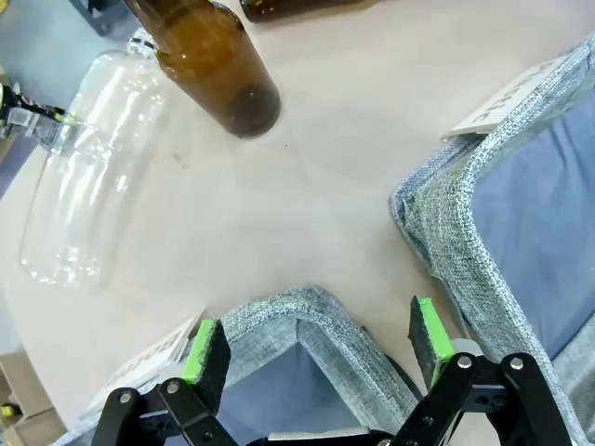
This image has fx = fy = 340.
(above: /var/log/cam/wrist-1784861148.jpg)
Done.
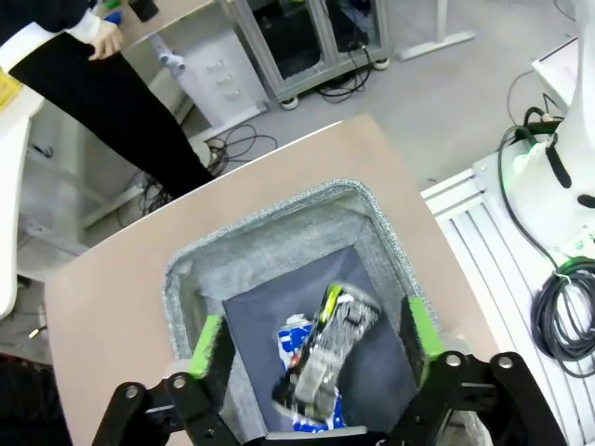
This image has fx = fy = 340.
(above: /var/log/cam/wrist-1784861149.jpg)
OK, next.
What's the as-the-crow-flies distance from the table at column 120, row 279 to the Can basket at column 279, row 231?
252 millimetres.
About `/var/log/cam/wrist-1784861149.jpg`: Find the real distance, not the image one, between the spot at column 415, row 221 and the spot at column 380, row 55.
1369 millimetres.
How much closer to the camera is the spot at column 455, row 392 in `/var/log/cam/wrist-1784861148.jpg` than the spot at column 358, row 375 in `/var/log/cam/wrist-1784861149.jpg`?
238 millimetres.
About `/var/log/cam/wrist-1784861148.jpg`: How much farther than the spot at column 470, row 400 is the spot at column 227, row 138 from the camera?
185 millimetres.
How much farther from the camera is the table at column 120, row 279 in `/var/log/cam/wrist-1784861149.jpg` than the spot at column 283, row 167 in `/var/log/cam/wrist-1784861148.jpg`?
165 millimetres.
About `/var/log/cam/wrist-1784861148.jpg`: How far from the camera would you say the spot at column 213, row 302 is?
260 millimetres.
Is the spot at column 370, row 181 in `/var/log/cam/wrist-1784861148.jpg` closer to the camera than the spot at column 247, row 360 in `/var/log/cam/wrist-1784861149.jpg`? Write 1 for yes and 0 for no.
1
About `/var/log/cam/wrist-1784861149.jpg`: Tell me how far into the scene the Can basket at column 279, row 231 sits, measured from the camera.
351 millimetres.
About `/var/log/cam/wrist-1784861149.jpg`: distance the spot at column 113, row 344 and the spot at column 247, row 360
204 millimetres.
